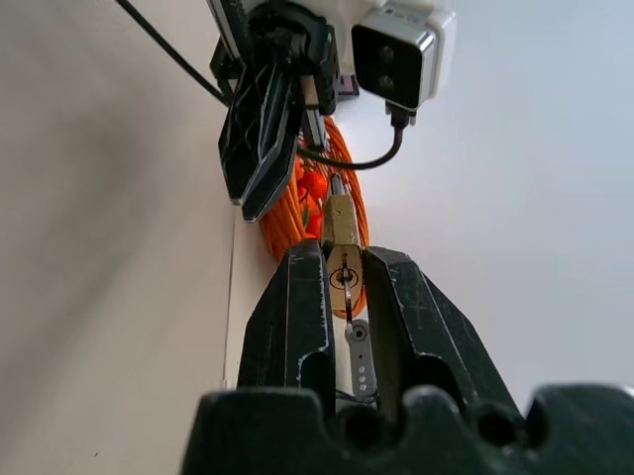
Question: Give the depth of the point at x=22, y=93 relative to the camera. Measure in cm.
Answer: 21.2

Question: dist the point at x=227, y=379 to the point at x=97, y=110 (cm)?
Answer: 23.2

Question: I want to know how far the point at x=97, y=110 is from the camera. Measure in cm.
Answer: 26.0

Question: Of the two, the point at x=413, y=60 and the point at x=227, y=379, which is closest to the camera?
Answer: point at x=413, y=60

